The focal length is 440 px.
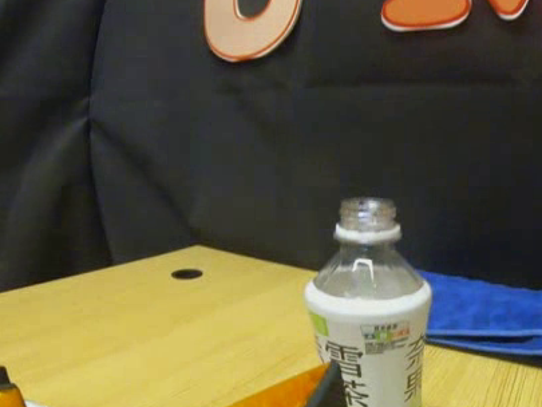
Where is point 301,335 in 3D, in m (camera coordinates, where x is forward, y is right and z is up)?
(0.497, 0.027, -0.177)

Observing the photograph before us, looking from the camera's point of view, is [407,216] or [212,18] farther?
[212,18]

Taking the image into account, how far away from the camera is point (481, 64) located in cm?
42.2

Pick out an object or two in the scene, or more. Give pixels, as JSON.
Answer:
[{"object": "water bottle", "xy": [371, 350]}]

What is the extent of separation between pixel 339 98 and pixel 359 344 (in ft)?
1.518

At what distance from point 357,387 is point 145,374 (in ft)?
1.078

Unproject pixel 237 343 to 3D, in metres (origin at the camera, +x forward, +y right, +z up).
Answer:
(0.496, -0.052, -0.185)

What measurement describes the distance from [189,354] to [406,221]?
13.34 inches

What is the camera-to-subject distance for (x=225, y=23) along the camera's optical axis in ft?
2.364

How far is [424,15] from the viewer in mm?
455

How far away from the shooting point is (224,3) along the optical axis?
0.720 metres

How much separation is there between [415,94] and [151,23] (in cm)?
71.0

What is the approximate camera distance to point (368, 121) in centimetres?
54.7

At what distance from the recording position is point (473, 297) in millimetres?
433

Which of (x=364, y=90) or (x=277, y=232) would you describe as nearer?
(x=364, y=90)

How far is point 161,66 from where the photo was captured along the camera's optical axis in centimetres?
87.9

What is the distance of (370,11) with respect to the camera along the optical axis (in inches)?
20.19

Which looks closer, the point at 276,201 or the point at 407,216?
the point at 407,216
